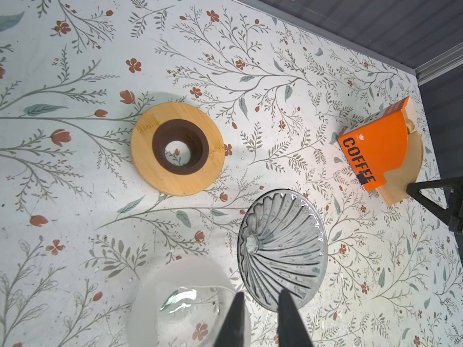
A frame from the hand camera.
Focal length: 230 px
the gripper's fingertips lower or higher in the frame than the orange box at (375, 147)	Lower.
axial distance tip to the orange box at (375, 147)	0.297 m.
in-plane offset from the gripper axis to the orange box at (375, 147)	0.196 m right, 0.046 m down.
